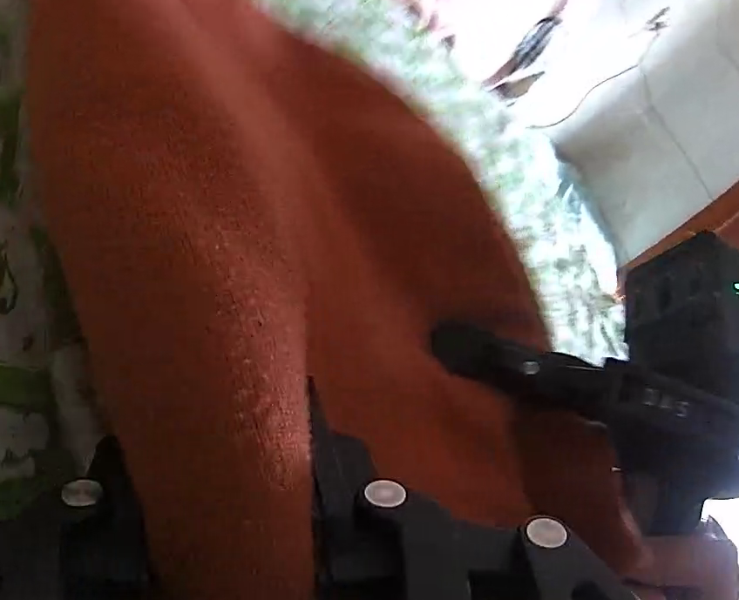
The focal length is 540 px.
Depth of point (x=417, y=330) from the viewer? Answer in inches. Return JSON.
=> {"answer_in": 8.2}
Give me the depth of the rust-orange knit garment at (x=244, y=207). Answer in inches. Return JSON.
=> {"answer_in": 4.0}
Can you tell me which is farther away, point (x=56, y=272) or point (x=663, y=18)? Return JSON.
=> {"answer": "point (x=663, y=18)"}
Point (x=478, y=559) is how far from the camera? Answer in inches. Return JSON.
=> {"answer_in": 3.1}
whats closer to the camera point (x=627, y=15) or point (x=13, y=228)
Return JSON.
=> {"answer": "point (x=13, y=228)"}
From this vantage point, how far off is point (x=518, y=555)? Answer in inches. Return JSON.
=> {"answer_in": 3.1}
